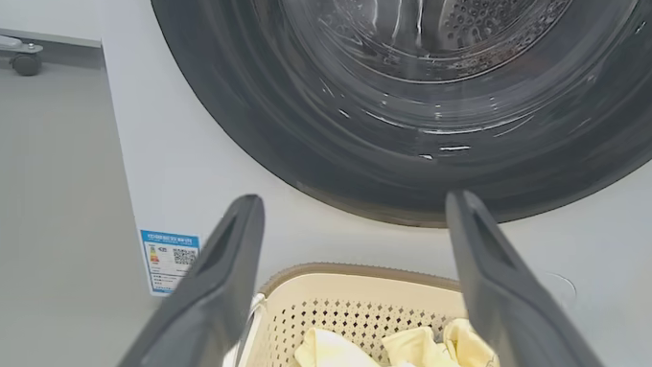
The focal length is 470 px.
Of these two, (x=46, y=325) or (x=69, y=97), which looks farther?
(x=69, y=97)

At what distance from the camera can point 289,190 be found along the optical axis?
0.469 m

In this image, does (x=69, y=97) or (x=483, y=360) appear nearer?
(x=483, y=360)

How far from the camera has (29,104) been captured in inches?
36.46

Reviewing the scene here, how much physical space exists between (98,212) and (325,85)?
1.582 feet

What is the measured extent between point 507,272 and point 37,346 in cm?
61.0

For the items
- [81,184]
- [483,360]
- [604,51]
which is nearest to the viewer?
[604,51]

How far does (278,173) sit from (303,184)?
0.078 feet

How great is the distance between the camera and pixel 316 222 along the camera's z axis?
0.497 m

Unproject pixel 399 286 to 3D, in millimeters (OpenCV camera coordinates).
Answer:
(77, 107, 510)

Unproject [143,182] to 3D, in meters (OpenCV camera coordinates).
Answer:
(-0.178, -0.001, 0.475)

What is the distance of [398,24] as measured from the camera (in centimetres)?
40.5

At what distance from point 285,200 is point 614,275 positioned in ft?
1.231

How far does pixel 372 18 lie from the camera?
39.9cm

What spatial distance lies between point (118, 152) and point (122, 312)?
33.4cm

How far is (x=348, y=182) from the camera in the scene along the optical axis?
416 mm

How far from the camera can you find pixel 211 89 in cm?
36.9

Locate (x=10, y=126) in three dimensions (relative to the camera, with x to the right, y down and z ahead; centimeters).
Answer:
(-57.5, -10.5, 87.0)

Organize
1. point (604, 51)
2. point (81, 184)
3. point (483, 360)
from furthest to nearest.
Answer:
point (81, 184)
point (483, 360)
point (604, 51)

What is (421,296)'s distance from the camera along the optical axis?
51.2cm

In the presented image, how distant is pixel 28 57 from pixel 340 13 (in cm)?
90.1

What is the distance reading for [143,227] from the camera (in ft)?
1.690

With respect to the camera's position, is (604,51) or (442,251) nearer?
(604,51)
